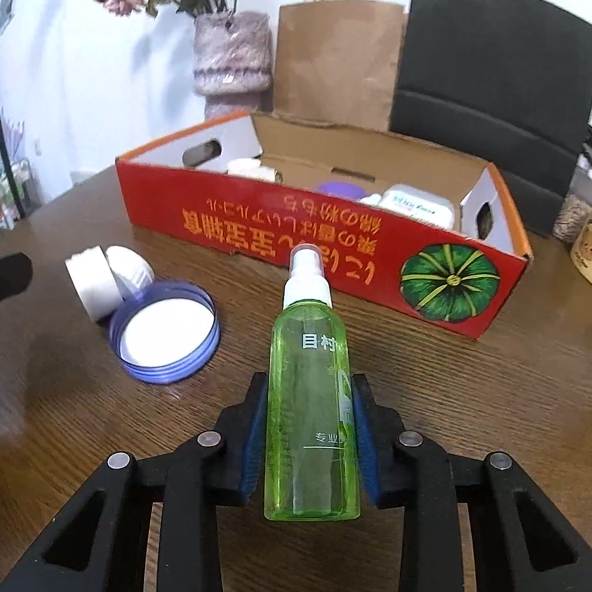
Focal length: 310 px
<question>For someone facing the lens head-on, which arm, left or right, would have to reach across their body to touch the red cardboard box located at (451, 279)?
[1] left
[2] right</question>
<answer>2</answer>
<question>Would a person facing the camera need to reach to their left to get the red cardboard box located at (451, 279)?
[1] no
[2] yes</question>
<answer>2</answer>
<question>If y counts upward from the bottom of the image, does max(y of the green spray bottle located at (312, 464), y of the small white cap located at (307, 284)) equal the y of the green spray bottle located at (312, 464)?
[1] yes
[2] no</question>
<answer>2</answer>
